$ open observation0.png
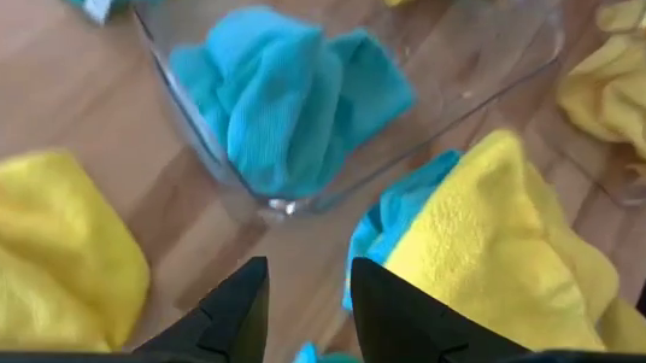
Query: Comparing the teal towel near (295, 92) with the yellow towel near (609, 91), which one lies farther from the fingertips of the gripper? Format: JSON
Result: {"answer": "yellow towel"}
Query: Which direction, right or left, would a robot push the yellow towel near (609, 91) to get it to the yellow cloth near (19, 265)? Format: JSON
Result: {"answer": "left"}
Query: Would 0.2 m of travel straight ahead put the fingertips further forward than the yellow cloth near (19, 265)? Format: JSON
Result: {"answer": true}
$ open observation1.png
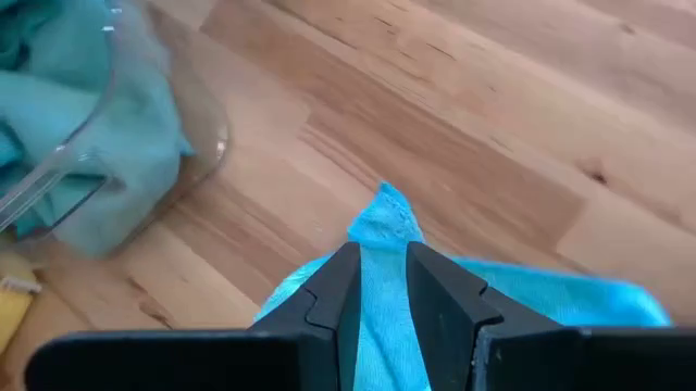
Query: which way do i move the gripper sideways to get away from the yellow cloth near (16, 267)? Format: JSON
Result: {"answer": "right"}
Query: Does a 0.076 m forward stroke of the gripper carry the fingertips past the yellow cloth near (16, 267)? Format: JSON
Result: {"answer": false}
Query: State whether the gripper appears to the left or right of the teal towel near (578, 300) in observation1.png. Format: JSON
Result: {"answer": "left"}
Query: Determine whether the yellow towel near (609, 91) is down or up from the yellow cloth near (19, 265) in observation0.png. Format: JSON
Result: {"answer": "up"}
